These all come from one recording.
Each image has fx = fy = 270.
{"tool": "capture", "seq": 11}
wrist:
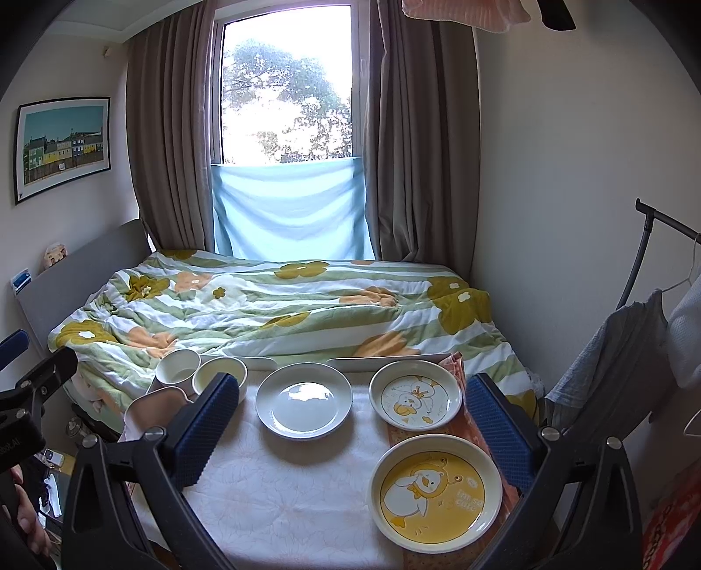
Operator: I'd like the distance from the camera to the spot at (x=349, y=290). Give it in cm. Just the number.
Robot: 118.3
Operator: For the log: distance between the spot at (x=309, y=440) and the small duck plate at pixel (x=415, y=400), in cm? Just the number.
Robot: 21.0
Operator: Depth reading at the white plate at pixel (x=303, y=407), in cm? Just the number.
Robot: 46.7
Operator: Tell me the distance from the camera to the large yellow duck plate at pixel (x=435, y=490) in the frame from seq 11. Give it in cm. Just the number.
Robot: 30.6
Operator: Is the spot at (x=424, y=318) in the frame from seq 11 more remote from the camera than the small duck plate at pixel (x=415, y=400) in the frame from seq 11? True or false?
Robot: True
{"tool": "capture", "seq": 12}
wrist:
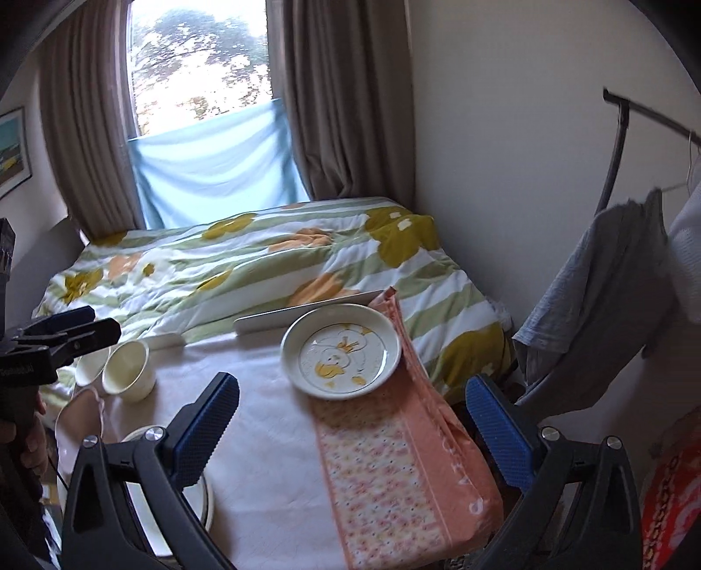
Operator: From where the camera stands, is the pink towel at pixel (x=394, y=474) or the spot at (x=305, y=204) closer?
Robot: pink towel at pixel (x=394, y=474)
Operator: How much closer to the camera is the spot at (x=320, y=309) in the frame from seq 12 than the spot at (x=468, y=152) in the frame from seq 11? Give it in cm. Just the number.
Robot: 74.9
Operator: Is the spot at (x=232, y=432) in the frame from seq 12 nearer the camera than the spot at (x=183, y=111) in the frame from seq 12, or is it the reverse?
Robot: spot at (x=232, y=432) in the frame from seq 12
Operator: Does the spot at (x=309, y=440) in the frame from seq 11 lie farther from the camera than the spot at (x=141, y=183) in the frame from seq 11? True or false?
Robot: False
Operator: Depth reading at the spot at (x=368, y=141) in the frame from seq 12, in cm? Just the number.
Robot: 118.7
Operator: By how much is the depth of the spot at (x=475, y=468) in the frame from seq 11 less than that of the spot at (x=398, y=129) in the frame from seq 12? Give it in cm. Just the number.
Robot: 80.6
